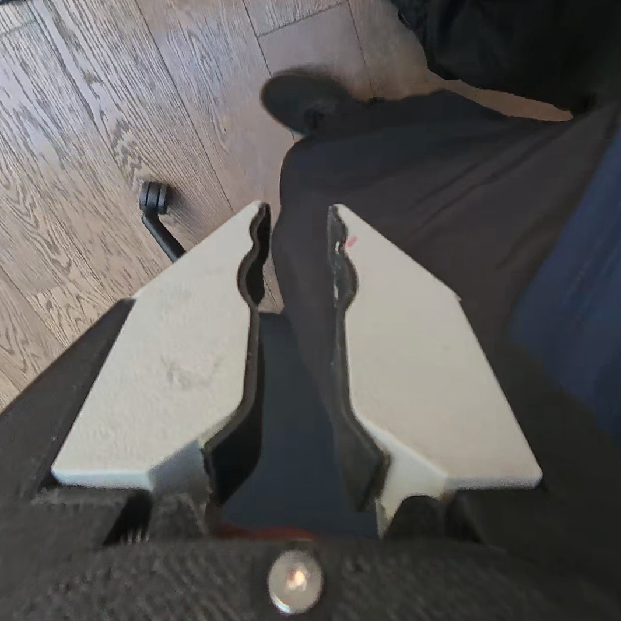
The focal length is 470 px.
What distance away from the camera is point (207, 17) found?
0.733 meters

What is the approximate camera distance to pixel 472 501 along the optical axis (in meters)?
0.065

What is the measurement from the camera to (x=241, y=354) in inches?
3.29

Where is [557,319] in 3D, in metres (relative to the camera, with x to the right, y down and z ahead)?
(0.073, 0.001, 0.143)

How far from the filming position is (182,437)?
0.232 feet

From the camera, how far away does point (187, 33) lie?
0.744m

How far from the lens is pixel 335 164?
325 mm

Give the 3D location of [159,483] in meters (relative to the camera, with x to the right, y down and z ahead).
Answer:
(-0.021, 0.023, 0.067)

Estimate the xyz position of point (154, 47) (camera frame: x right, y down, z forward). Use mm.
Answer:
(-272, -457, 752)

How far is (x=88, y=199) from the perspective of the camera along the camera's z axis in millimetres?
900

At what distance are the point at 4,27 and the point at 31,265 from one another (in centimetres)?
45.8

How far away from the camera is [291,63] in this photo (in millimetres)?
786

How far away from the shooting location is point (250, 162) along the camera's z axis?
0.883 m
